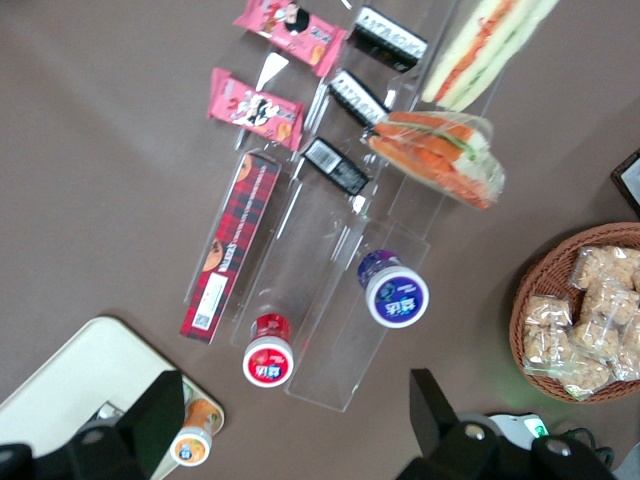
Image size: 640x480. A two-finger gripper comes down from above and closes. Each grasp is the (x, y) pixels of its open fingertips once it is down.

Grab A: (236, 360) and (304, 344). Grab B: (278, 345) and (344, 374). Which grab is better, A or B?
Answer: A

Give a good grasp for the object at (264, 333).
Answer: [[237, 348], [301, 355]]

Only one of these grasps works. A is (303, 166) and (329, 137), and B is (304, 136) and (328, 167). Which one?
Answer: A

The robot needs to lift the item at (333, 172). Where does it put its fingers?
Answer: [[318, 184], [347, 145]]

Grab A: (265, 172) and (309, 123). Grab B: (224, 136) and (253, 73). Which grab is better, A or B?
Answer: B

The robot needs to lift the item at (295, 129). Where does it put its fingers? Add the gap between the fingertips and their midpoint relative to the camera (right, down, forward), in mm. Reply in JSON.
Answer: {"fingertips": [[233, 131], [251, 81]], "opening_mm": 64, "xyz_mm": [-103, -168, 480]}

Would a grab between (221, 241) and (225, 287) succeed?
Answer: No

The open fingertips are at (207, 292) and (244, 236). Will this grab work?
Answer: No

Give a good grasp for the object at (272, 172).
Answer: [[205, 236], [255, 256]]

